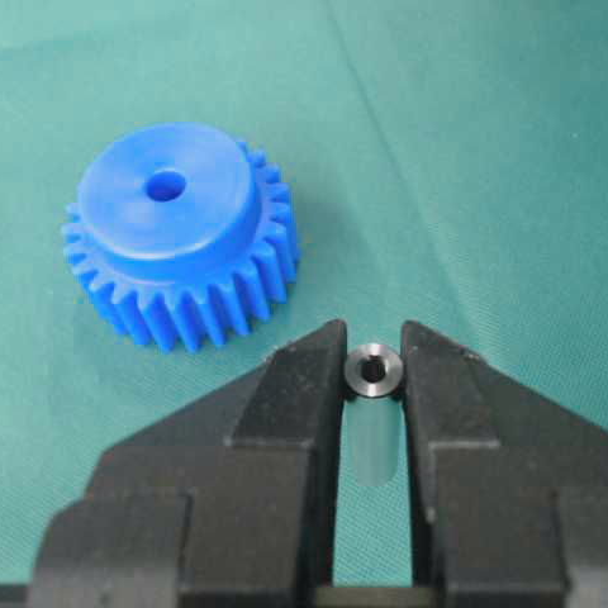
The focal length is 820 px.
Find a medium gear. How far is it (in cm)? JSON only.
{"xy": [176, 234], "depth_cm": 25.8}
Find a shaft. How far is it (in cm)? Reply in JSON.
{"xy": [373, 370], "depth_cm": 14.6}
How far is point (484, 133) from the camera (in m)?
0.335
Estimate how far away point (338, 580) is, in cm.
24.2
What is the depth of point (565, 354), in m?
0.278
